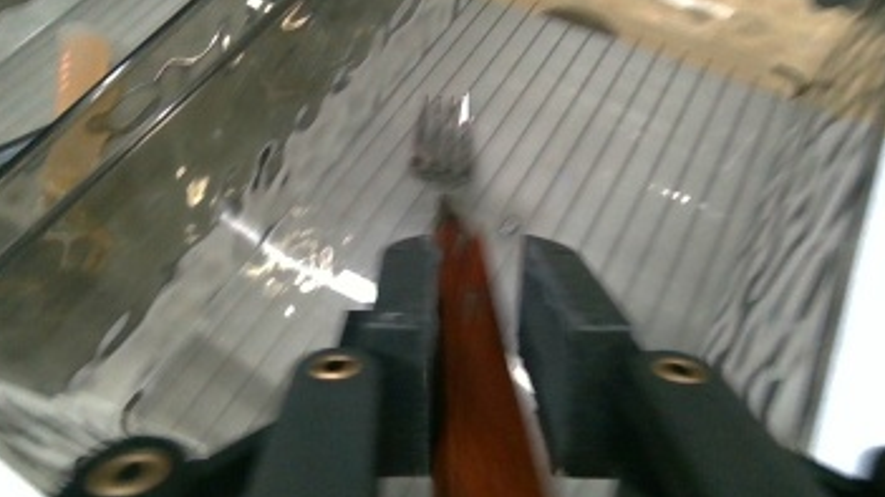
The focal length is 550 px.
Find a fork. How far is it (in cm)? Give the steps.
Position in the image: (442, 145)
Edge pixels: (414, 142), (472, 142)
Span in pixels = 472 − 414 = 58 px
True span ≈ 2.3 cm
Distance = focal length × true span / span in pixels = 550 × 2.3 / 58 = 21.8 cm
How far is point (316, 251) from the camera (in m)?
0.20
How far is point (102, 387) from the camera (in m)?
0.18
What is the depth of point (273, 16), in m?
0.19
